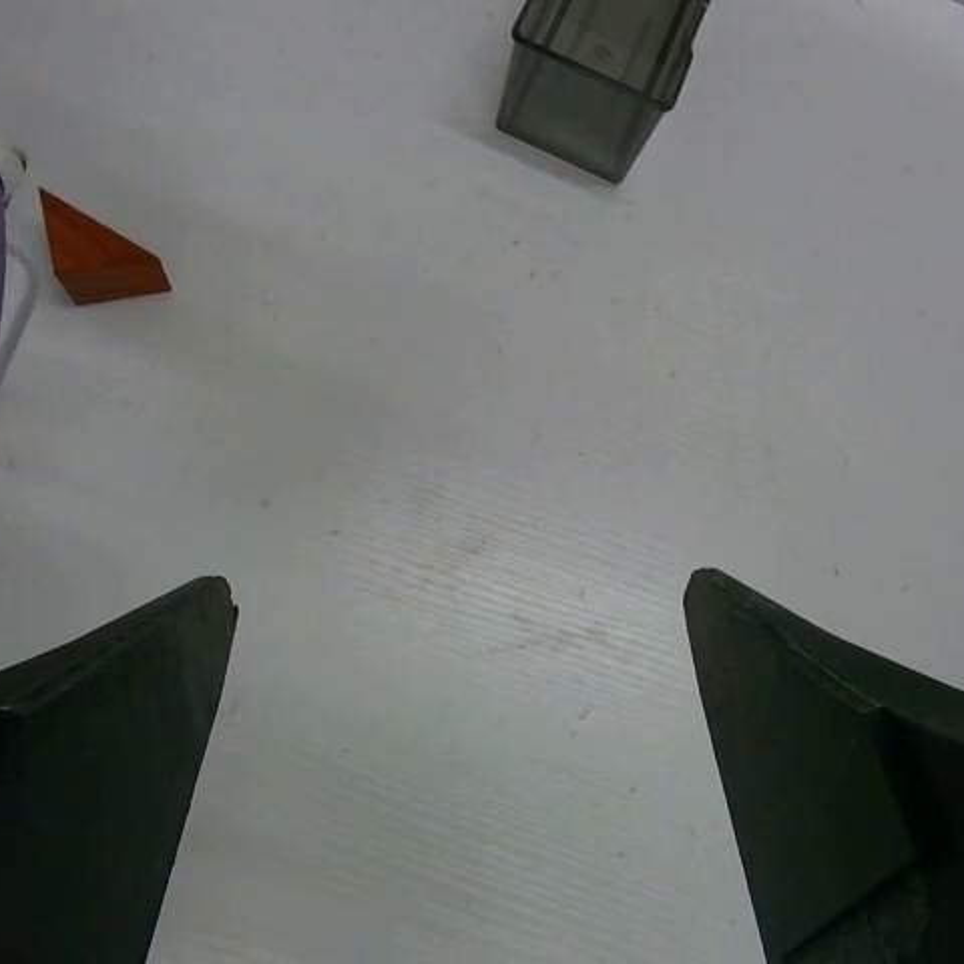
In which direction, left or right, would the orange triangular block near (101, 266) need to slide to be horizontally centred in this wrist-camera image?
right
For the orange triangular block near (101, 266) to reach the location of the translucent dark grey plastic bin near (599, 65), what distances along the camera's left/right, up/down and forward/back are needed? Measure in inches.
right 8.2 inches, up 3.8 inches and forward 1.1 inches
